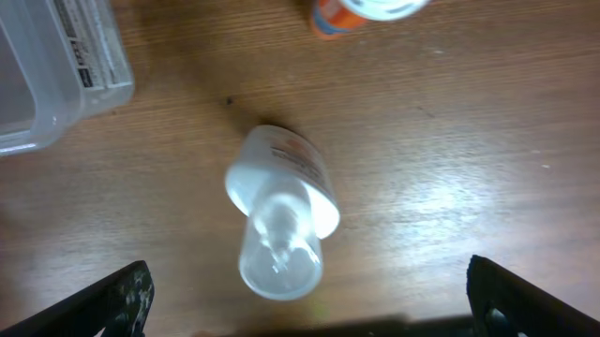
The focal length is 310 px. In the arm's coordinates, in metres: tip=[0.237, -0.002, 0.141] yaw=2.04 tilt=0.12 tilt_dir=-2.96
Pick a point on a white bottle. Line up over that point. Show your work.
White bottle: at (277, 183)
Spot straight below the gripper: (295, 248)
Offset right in the picture ≈ -0.008 m
Offset up in the picture ≈ 0.013 m
Picture right, in the arm's axes = (cos(yaw), sin(yaw)) = (cos(2.04), sin(2.04)) = (-0.452, 0.892)
Picture up, in the arm's axes = (-sin(yaw), cos(yaw)) = (-0.892, -0.452)
Move = offset right × picture right + offset up × picture up = -0.008 × (-0.452, 0.892) + 0.013 × (-0.892, -0.452) = (-0.008, -0.013) m
Goal = tip + move = (0.237, -0.002) + (-0.008, -0.013) = (0.229, -0.015) m
Distance to move = √((-0.008)² + (-0.013)²) = 0.015 m
Lined up already (within 0.02 m)? 0.015 < 0.02, so yes
